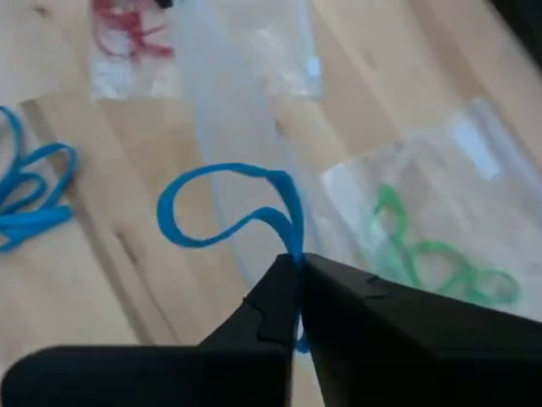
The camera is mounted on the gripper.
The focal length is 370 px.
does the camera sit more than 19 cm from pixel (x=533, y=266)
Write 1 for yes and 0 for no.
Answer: 1
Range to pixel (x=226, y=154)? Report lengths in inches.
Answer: 9.4
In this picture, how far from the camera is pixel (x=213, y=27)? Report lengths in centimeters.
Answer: 25.9
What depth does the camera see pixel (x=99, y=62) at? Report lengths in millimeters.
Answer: 238
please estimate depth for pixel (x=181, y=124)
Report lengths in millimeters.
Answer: 238
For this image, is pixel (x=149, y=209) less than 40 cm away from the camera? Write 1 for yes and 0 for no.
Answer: 1
